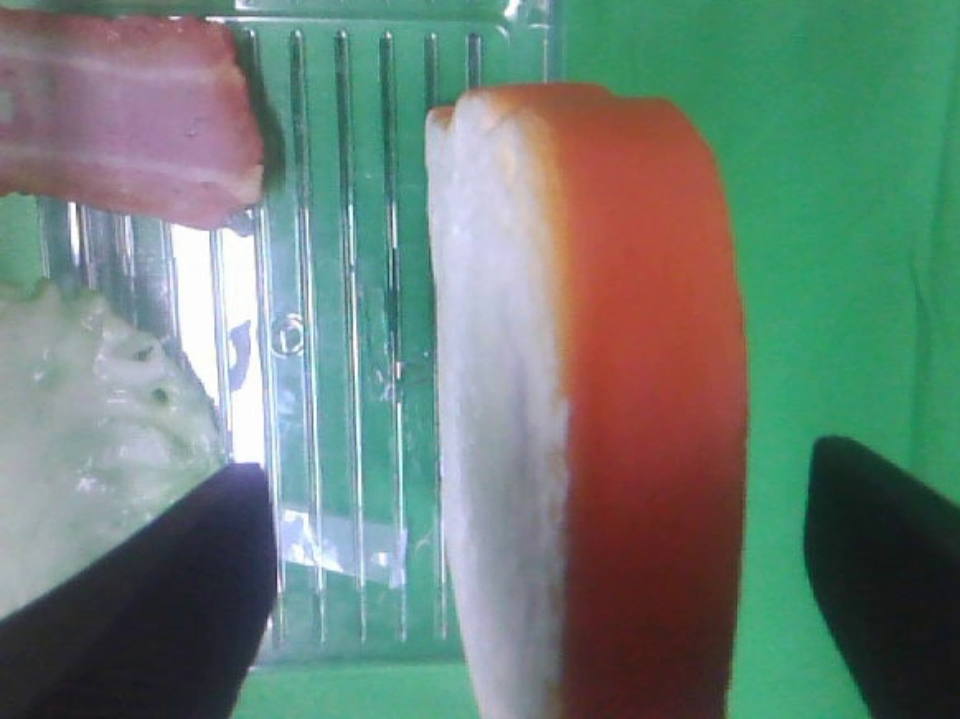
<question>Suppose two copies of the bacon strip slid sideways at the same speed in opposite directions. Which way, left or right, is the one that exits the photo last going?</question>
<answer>right</answer>
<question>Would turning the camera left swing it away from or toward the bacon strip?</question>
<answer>toward</answer>
